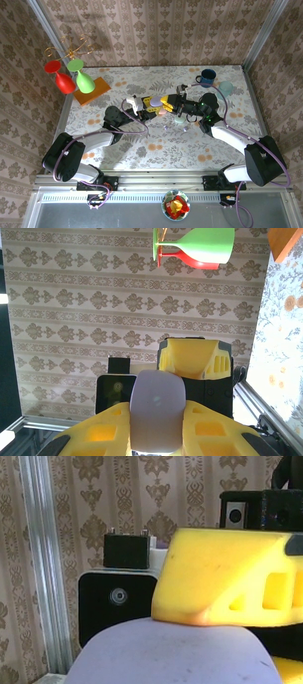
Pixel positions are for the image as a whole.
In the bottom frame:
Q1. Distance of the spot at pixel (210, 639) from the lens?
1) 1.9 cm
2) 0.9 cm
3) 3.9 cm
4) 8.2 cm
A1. 4)

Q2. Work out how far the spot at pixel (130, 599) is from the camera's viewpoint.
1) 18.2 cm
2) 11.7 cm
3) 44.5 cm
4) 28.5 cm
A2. 1)

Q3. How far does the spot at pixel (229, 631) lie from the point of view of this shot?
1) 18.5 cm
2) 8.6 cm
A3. 2)

